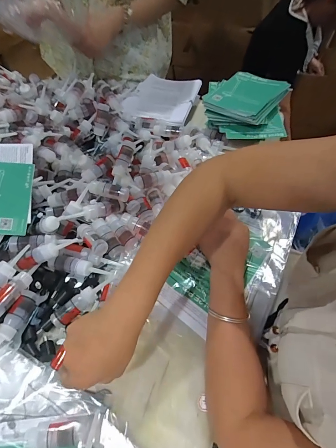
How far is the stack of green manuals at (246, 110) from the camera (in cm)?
65.6
